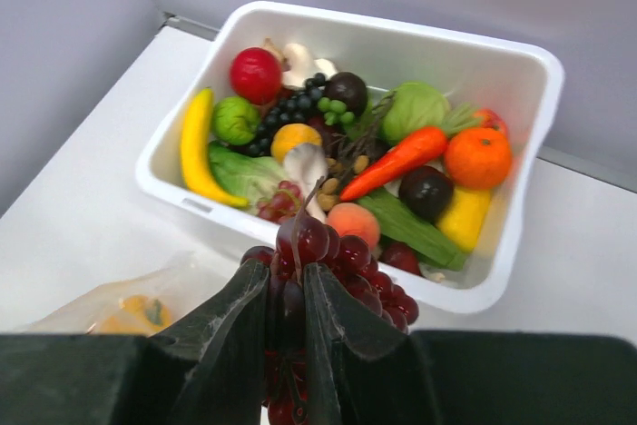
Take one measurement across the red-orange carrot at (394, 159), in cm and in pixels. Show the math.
True span: about 12.7 cm
Edge pixels: (349, 183), (445, 134)
Span in the image = sqrt((445 - 349)^2 + (183 - 134)^2) = 108 px
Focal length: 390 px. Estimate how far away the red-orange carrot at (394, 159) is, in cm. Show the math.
Depth = focal length * true span / span in the image = 390 * 12.7 / 108 = 45.9 cm
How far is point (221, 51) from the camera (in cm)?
53.3
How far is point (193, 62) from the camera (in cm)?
72.6
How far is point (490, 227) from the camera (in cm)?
42.5
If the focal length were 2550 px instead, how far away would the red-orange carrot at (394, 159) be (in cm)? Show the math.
Depth = focal length * true span / span in the image = 2550 * 12.7 / 108 = 299.9 cm
